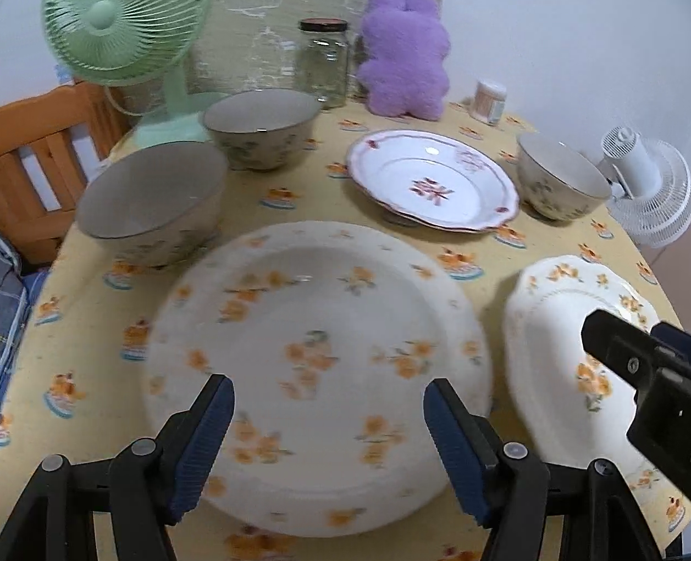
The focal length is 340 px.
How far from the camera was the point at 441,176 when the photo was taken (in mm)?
357

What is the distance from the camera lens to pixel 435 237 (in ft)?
0.981

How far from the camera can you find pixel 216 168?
23.8 cm

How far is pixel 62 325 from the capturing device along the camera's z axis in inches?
8.09

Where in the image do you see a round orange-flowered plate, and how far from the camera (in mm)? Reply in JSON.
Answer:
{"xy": [318, 348], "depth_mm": 215}

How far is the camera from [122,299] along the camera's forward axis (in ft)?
0.754

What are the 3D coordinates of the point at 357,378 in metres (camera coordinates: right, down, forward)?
(0.008, 0.061, 0.204)

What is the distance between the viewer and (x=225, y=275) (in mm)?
217

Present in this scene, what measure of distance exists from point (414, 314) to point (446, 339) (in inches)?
1.15

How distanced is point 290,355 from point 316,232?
0.297ft

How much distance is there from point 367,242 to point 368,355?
8.1 cm

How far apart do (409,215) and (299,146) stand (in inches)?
5.29

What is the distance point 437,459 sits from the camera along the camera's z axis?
151 mm

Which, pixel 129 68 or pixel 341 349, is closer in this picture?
pixel 341 349

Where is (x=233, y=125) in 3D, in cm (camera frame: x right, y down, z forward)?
(-12.2, -17.4, 33.2)

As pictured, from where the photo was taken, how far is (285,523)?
126 millimetres

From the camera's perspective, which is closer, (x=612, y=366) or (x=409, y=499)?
(x=612, y=366)

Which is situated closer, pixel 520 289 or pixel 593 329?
pixel 593 329
